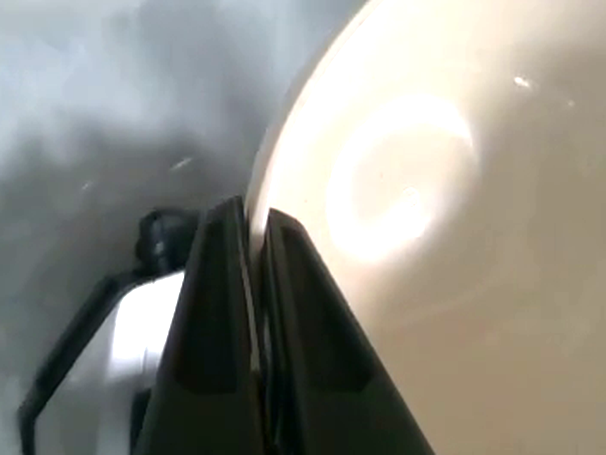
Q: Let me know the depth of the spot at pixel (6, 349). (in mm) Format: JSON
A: {"value_mm": 637}
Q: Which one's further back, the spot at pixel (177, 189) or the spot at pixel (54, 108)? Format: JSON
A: {"value": "spot at pixel (177, 189)"}
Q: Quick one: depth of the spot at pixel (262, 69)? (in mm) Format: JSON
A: {"value_mm": 744}
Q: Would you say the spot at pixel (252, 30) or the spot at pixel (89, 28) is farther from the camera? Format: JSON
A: {"value": "spot at pixel (252, 30)"}
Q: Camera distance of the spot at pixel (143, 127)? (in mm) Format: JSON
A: {"value_mm": 675}
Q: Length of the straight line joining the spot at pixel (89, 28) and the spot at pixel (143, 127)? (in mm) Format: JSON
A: {"value_mm": 129}
